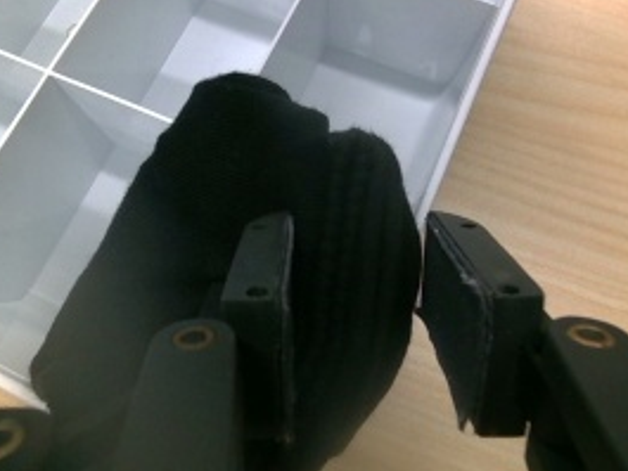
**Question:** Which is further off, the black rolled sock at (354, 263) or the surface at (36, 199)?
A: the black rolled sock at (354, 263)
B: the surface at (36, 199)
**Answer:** B

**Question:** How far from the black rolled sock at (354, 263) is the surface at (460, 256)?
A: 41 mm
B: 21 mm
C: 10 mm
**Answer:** B

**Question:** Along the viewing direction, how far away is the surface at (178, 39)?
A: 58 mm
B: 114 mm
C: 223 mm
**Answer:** C

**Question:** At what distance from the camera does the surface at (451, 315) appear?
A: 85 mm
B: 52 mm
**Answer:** A

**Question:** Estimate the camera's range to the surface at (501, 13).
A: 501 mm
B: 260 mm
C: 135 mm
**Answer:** C

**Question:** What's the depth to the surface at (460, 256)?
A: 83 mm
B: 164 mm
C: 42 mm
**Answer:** A

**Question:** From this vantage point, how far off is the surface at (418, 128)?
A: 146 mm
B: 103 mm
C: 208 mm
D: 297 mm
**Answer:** C

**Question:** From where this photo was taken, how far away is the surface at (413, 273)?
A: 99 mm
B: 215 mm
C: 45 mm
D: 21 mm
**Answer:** A

